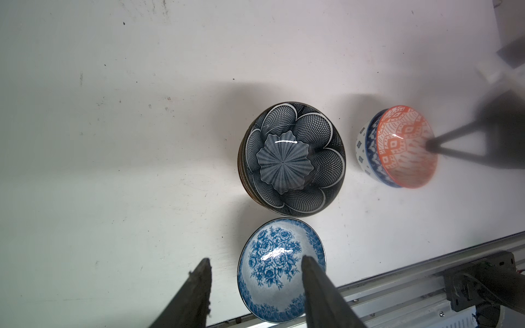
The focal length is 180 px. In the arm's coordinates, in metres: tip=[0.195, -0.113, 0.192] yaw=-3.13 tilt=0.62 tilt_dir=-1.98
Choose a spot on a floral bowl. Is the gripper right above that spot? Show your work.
Floral bowl: at (290, 158)
Spot straight below the gripper: (224, 209)
Error right in the image ≈ 0.077 m
Error up in the image ≈ 0.065 m
Image right, in the arm's axes = (cos(yaw), sin(yaw)) = (cos(-3.13), sin(-3.13)) = (-1.000, -0.012)
Image up, in the arm's axes = (-sin(yaw), cos(yaw)) = (0.012, -1.000)
Move = error right · image right + error up · image up = 0.077 · (-1.000, -0.012) + 0.065 · (0.012, -1.000) = (-0.076, -0.066) m
Goal = tip + move = (0.195, -0.113) + (-0.076, -0.066) = (0.119, -0.179) m
Length of the move = √((-0.076)² + (-0.066)²) = 0.101 m
Lined up (within 0.02 m)? 0.101 ≥ 0.02, so no
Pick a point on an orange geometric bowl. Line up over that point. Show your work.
Orange geometric bowl: at (409, 163)
Spot straight below the gripper: (224, 209)
Error right in the image ≈ 0.300 m
Error up in the image ≈ 0.066 m
Image right, in the arm's axes = (cos(yaw), sin(yaw)) = (cos(-3.13), sin(-3.13)) = (-1.000, -0.012)
Image up, in the arm's axes = (-sin(yaw), cos(yaw)) = (0.012, -1.000)
Move = error right · image right + error up · image up = 0.300 · (-1.000, -0.012) + 0.066 · (0.012, -1.000) = (-0.299, -0.070) m
Goal = tip + move = (0.195, -0.113) + (-0.299, -0.070) = (-0.104, -0.183) m
Length of the move = √((-0.299)² + (-0.070)²) = 0.307 m
Lined up before moving (within 0.02 m)? 0.307 ≥ 0.02, so no
